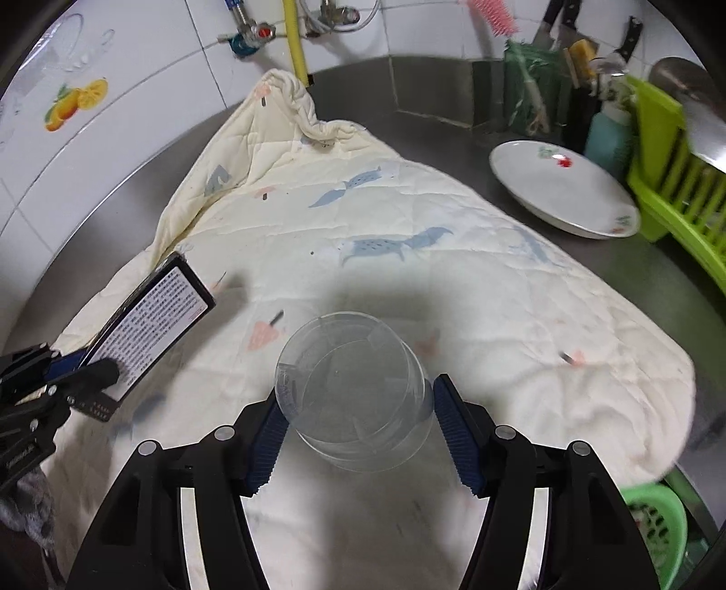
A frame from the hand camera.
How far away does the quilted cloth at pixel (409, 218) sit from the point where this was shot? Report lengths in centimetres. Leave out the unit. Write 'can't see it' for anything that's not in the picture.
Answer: 23.6
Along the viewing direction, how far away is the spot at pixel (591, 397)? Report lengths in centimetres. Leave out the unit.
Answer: 12.5
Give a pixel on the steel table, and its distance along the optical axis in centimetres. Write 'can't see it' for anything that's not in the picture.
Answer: (436, 132), 36.2 centimeters
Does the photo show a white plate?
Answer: Yes
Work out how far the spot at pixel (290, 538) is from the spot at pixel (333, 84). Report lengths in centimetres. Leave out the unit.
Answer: 54.0
